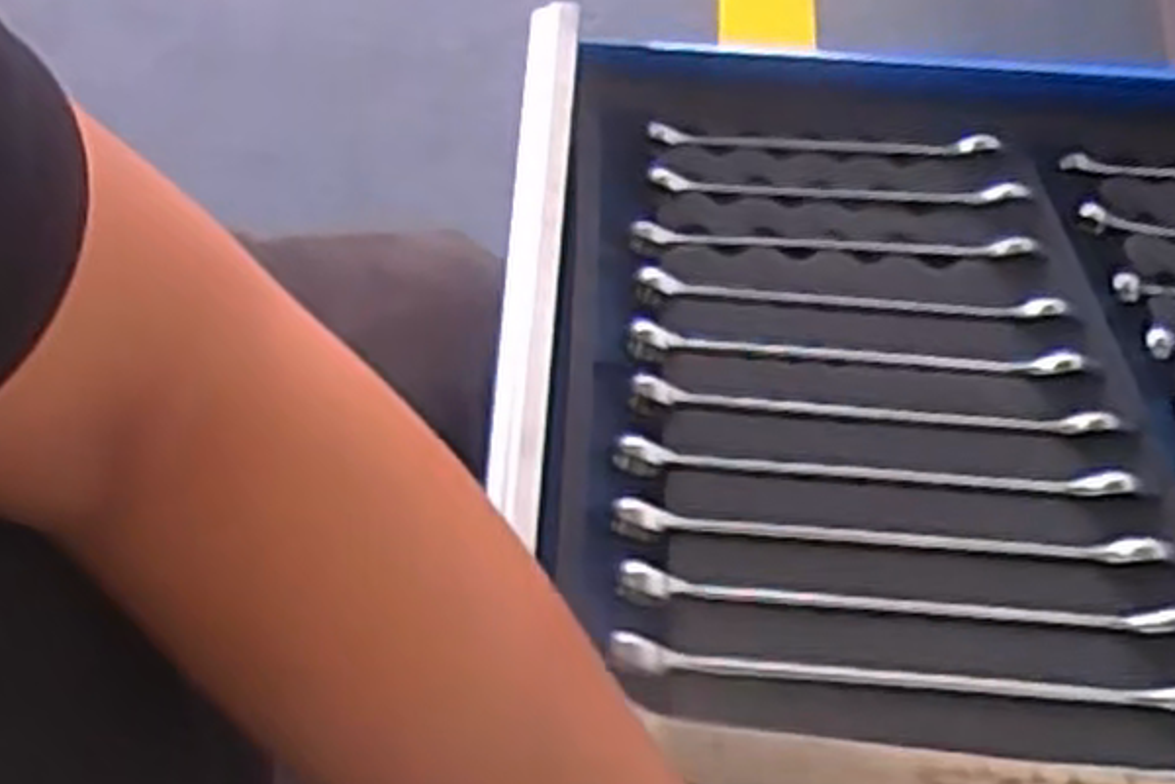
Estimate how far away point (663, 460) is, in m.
0.563
